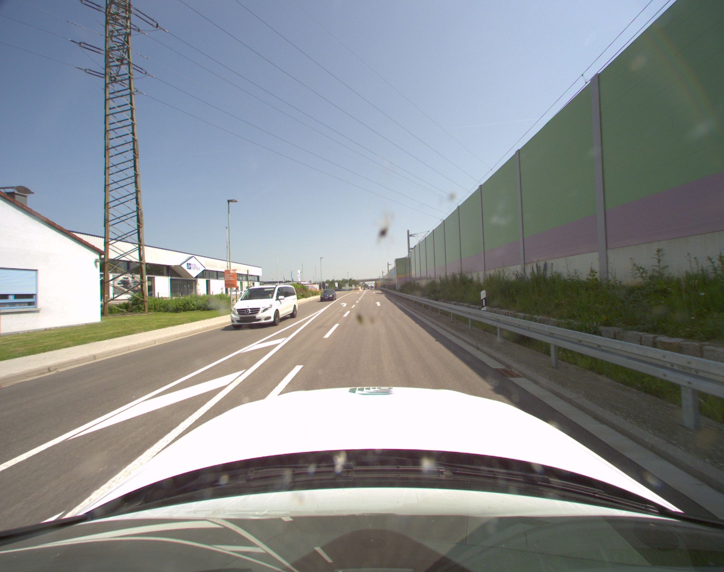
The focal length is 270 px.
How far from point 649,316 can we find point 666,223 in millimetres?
2196

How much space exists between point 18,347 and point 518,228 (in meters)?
17.6

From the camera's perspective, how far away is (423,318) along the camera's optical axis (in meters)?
12.8

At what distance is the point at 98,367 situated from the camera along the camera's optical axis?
6356mm

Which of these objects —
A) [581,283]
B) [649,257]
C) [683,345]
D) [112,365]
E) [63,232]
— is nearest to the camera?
[683,345]

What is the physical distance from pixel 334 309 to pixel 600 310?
1614 centimetres

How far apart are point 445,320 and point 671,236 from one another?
23.6ft

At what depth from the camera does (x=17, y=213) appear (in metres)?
11.9

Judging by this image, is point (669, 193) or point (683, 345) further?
point (669, 193)

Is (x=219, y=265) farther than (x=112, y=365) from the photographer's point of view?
Yes

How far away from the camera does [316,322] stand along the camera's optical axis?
12306mm

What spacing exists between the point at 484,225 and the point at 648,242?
28.8 feet

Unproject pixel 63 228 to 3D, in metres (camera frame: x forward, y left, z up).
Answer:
(13.50, 15.13, 2.75)

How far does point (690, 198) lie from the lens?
5.11 m

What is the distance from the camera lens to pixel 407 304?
21.8m

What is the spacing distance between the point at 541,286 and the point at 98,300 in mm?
21641

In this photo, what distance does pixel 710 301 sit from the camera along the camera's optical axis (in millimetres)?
4159

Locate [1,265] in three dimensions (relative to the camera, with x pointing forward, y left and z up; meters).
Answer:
(11.29, 15.24, 0.79)

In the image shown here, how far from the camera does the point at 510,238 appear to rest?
11753 millimetres

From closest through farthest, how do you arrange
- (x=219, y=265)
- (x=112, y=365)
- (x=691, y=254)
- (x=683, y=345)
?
(x=683, y=345) < (x=691, y=254) < (x=112, y=365) < (x=219, y=265)

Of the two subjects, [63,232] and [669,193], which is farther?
[63,232]

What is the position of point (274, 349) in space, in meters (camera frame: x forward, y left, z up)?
(7.09, 2.42, -1.67)

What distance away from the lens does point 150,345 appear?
29.8 feet
